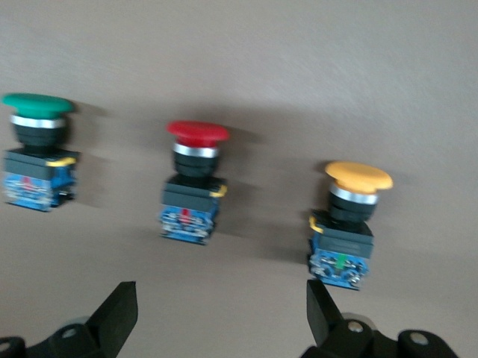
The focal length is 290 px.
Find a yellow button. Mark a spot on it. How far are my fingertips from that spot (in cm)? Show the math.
Where the fingertips would meet: at (221, 285), depth ≈ 16.4 cm
Yellow button: at (357, 178), depth ≈ 17.4 cm
Forward = object depth − fingertip depth = 17.4 − 16.4 = 1.0 cm
Right of the fingertips ≈ 8.1 cm
Down from the fingertips ≈ -6.1 cm
Distance = √(forward² + right² + down²) = √(1.0² + 8.1² + (-6.1)²) = 10.2 cm
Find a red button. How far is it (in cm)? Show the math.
Location: (196, 134)
Edges: (170, 132), (229, 137)
Apparent size = √((229 − 170)² + (137 − 132)²) = 59 px
Real size ≈ 3.7 cm
Depth = focal length × real size / apparent size = 290 × 3.7 / 59 = 18.2 cm
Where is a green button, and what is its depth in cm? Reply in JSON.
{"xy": [32, 106], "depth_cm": 18.6}
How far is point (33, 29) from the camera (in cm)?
20.1
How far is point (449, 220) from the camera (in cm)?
20.0
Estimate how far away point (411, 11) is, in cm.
17.2
